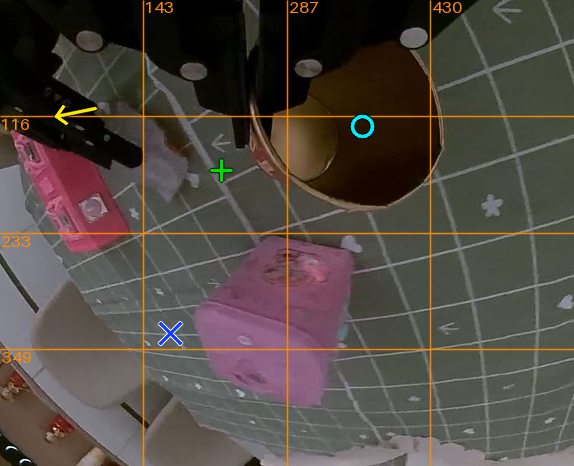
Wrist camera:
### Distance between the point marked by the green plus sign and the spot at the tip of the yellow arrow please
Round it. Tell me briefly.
roughly 12 cm

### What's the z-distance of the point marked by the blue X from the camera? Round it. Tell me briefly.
Around 42 cm.

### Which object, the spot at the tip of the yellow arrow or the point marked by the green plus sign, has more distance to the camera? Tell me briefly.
The point marked by the green plus sign is more distant.

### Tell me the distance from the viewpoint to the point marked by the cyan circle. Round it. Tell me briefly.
About 14 cm from the camera.

